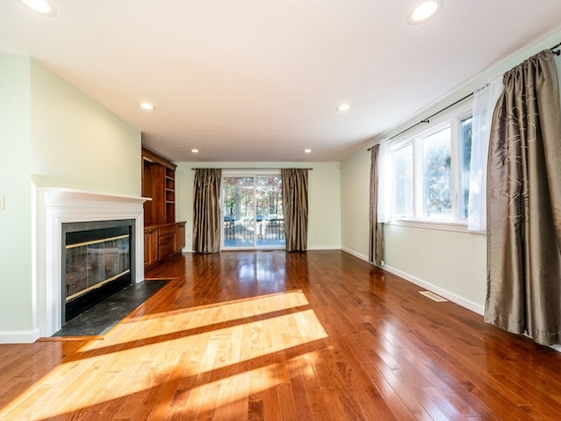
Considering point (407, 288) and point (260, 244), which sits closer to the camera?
point (407, 288)

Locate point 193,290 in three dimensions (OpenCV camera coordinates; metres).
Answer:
(-1.17, 1.06, 3.37)

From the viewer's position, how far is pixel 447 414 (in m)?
1.36

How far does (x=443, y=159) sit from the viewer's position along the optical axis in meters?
3.29

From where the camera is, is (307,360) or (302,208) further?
(302,208)

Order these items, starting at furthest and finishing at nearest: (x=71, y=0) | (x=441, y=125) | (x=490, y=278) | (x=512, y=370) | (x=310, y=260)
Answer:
(x=310, y=260) > (x=441, y=125) > (x=490, y=278) > (x=512, y=370) > (x=71, y=0)

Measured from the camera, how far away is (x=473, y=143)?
8.31 feet

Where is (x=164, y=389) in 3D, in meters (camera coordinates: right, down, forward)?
(-0.69, 1.06, 1.49)

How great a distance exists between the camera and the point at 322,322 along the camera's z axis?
2.43m

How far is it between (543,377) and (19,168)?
13.1 feet

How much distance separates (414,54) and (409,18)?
0.49 metres

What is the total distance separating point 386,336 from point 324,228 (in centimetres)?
478

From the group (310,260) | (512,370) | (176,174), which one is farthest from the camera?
(176,174)

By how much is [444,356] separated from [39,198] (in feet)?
11.1

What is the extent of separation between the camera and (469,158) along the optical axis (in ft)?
9.40

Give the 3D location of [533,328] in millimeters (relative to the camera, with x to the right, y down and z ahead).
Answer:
(1853, 870, 1979)

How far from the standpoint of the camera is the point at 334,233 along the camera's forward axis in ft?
22.8

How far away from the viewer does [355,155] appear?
583cm

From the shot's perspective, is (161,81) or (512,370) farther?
(161,81)

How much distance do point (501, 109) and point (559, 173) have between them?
0.69 m

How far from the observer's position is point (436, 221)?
3254 mm

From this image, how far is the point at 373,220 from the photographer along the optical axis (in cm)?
465

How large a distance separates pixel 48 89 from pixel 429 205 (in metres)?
4.39
